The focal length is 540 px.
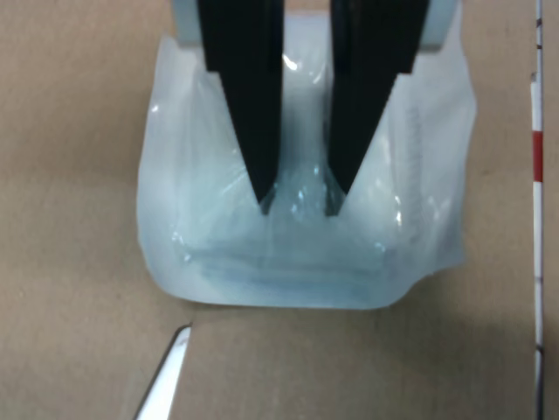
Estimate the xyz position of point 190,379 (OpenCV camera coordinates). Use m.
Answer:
(-0.020, 0.038, 0.120)

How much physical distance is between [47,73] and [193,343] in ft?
0.324

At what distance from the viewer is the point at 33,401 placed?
0.400 ft

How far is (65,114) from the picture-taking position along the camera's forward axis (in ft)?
0.521

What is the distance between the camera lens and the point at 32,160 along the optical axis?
0.500 ft

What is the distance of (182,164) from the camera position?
131 millimetres

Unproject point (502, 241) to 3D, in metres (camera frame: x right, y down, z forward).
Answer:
(0.051, 0.008, 0.127)

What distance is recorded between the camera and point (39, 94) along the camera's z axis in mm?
163

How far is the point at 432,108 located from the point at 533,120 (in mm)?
28

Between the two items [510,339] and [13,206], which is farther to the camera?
[13,206]

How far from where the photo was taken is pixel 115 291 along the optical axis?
0.433 feet

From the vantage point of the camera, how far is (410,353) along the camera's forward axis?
0.118m

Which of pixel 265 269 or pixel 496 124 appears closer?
pixel 265 269

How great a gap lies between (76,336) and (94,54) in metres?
0.088

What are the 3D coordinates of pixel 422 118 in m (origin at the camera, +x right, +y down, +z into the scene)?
(0.034, -0.022, 0.132)

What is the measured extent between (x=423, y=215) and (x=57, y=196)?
0.313ft

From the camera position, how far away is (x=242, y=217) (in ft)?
0.405

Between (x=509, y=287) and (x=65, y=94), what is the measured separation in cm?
13.3

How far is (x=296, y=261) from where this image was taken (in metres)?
0.119

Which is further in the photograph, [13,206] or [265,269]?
[13,206]

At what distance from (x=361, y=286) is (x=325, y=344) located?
1.6cm
